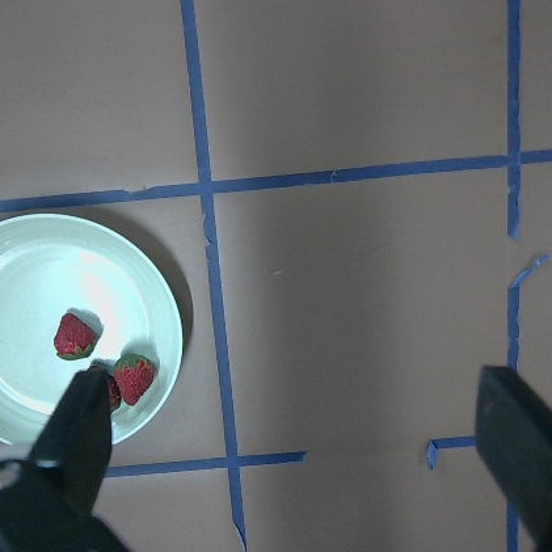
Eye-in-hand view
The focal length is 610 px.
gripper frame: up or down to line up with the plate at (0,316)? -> Down
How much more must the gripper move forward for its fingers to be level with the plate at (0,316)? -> Approximately 31.3 cm
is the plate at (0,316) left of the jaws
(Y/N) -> Y
